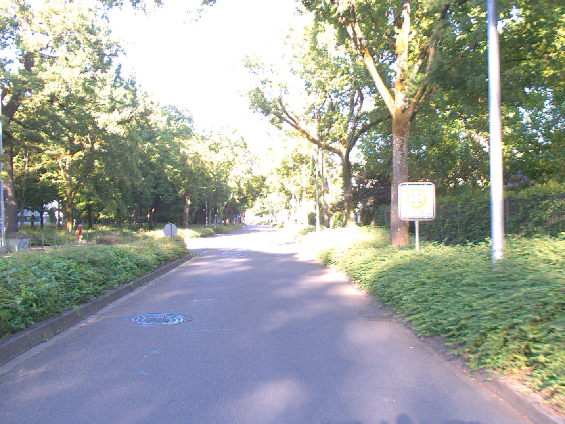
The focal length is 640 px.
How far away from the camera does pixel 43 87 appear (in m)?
39.1

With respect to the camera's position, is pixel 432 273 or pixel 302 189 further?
pixel 302 189

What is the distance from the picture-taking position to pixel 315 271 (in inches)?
784

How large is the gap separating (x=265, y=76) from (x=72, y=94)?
1535 centimetres

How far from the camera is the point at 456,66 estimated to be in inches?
580

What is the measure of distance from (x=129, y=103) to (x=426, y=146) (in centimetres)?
1994

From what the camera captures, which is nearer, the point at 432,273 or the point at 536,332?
the point at 536,332

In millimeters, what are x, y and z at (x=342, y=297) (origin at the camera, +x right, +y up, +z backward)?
(1214, -1642, -12837)

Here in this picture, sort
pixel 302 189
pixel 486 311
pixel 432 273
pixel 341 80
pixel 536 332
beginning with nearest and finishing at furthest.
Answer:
pixel 536 332 < pixel 486 311 < pixel 432 273 < pixel 341 80 < pixel 302 189

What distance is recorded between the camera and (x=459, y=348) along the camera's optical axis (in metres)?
7.09

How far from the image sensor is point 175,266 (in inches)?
802

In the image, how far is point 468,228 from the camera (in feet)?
77.9

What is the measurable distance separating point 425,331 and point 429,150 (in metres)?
26.6

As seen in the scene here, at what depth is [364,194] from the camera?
1817 inches

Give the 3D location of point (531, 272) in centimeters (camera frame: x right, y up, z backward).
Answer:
(261, -60, -661)

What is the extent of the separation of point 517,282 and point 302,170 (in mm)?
51575

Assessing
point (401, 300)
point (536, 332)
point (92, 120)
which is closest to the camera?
point (536, 332)

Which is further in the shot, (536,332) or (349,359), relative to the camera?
(349,359)

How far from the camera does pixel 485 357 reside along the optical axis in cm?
643

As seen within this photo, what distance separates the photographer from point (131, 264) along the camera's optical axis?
1463cm

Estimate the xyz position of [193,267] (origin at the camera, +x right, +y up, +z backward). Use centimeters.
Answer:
(-300, -178, -2176)

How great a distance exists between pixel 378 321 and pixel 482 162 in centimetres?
2413

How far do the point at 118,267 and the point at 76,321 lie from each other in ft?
16.5
